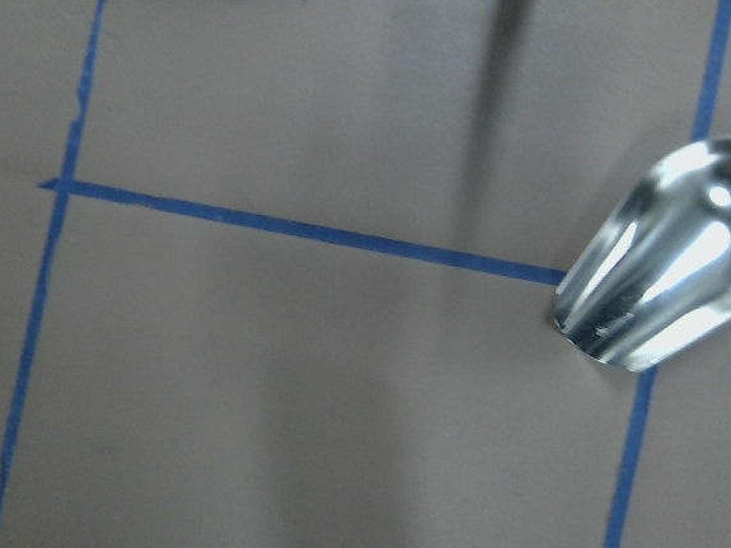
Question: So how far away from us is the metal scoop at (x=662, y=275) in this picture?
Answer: Roughly 34.8 centimetres.

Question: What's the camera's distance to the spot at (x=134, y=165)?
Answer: 40.0 centimetres or so.

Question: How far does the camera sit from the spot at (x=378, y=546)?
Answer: Around 37.8 centimetres.

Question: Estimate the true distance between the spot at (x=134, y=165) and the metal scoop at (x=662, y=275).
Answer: Roughly 34.5 centimetres in a straight line.

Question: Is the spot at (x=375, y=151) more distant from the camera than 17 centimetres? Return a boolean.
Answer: true

